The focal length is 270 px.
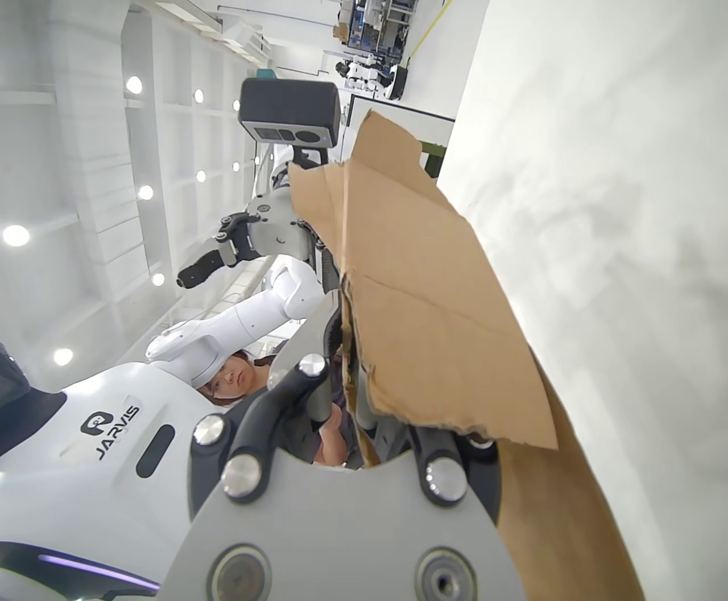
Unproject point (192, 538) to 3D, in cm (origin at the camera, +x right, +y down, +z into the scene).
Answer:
(-3.1, 4.8, 4.8)

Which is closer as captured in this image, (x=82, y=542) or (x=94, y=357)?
(x=82, y=542)

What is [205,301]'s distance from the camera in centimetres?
564.7

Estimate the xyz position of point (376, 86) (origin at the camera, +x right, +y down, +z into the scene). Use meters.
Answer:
(0.372, -3.308, 4.336)

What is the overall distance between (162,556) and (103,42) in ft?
18.821

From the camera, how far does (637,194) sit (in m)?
0.176

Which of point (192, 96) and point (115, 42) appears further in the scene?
point (192, 96)

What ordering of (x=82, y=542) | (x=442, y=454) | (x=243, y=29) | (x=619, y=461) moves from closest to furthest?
(x=442, y=454)
(x=619, y=461)
(x=82, y=542)
(x=243, y=29)

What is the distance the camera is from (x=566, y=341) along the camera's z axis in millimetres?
224

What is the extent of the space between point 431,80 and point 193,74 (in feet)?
14.642

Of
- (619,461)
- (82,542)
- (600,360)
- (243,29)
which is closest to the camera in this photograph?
(619,461)

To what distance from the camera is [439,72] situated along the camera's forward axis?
271.1 centimetres

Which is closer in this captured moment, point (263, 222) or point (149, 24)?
point (263, 222)

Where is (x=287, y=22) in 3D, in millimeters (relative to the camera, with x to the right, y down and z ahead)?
(-1182, -4776, 4593)

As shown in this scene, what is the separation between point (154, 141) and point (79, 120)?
41.22 inches

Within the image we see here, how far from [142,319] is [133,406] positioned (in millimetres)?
5465

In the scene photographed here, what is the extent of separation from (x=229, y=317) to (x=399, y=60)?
20.271 feet

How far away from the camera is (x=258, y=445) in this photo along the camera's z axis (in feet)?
0.205

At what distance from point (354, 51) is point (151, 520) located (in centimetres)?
636.0

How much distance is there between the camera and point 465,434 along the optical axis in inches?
2.73

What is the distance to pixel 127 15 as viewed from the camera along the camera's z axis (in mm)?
3491

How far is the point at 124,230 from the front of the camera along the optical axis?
4236 mm

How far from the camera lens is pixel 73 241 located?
3.658m
